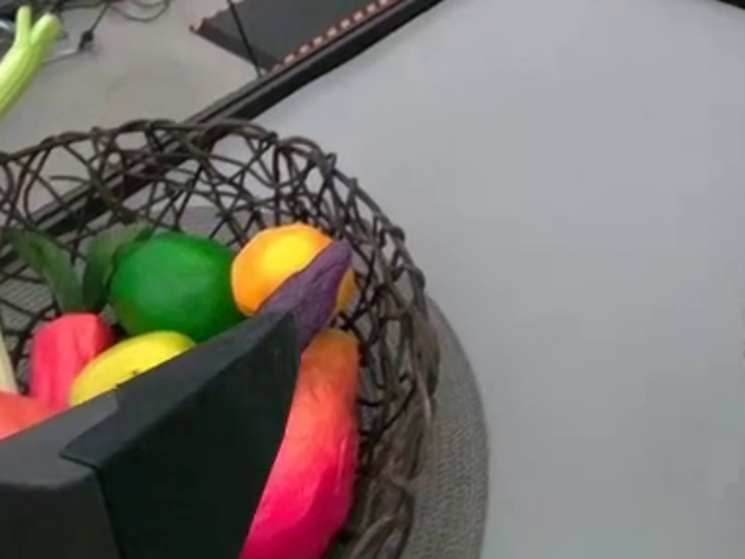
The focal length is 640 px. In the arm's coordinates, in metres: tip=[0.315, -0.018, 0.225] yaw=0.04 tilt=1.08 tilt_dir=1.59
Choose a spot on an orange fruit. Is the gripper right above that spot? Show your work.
Orange fruit: at (282, 251)
Going straight down, the gripper lands: below the image
Gap right in the image ≈ -0.092 m
Gap up in the image ≈ 0.133 m
Image right, in the arm's axes = (cos(yaw), sin(yaw)) = (cos(0.04), sin(0.04)) = (0.999, 0.040)
Image up, in the arm's axes = (-sin(yaw), cos(yaw)) = (-0.040, 0.999)
Move = gap right × image right + gap up × image up = -0.092 × (0.999, 0.040) + 0.133 × (-0.040, 0.999) = (-0.097, 0.129) m
Goal = tip + move = (0.315, -0.018) + (-0.097, 0.129) = (0.218, 0.111) m
Distance to move = √((-0.097)² + 0.129²) = 0.161 m
Lined up (within 0.02 m)? 0.161 ≥ 0.02, so no
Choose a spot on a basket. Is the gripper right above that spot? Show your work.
Basket: at (216, 178)
Going straight down, the gripper lands: below the image
Gap right in the image ≈ -0.146 m
Gap up in the image ≈ 0.204 m
Image right, in the arm's axes = (cos(yaw), sin(yaw)) = (cos(0.04), sin(0.04)) = (0.999, 0.040)
Image up, in the arm's axes = (-sin(yaw), cos(yaw)) = (-0.040, 0.999)
Move = gap right × image right + gap up × image up = -0.146 × (0.999, 0.040) + 0.204 × (-0.040, 0.999) = (-0.154, 0.198) m
Goal = tip + move = (0.315, -0.018) + (-0.154, 0.198) = (0.161, 0.180) m
Distance to move = √((-0.154)² + 0.198²) = 0.251 m
Lined up (within 0.02 m)? 0.251 ≥ 0.02, so no
